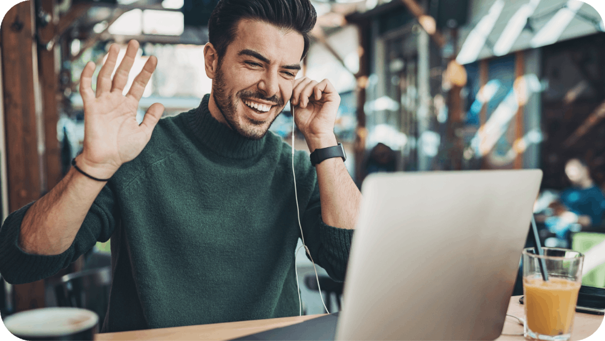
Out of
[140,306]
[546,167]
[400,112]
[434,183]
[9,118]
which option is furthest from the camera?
[400,112]

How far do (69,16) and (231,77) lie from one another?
4.71 metres

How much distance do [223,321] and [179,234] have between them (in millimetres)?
263

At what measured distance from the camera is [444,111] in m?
6.55

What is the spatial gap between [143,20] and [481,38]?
7387 mm

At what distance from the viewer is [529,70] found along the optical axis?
17.7 feet

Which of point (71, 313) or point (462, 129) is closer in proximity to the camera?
point (71, 313)

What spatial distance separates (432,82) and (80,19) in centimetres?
702

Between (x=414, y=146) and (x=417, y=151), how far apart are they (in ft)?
0.46

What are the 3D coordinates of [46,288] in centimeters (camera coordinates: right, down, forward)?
(-210, 97, 367)

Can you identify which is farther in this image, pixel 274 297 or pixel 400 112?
pixel 400 112

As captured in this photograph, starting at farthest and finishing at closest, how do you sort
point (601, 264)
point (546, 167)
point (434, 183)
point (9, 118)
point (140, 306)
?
point (546, 167)
point (9, 118)
point (601, 264)
point (140, 306)
point (434, 183)

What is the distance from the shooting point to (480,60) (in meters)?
6.01

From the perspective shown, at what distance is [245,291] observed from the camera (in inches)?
48.6

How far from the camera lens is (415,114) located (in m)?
7.43

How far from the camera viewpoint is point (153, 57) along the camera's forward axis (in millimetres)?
1015

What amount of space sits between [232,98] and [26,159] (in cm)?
220

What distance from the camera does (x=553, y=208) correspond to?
14.7 feet

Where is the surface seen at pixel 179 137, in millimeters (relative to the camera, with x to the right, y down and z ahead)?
(-352, -93, 1273)

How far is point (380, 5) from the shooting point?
7.89 metres

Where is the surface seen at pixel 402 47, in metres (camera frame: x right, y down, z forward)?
(1.76, -2.16, 7.82)

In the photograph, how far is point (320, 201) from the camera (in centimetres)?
125

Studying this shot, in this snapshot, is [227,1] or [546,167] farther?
[546,167]
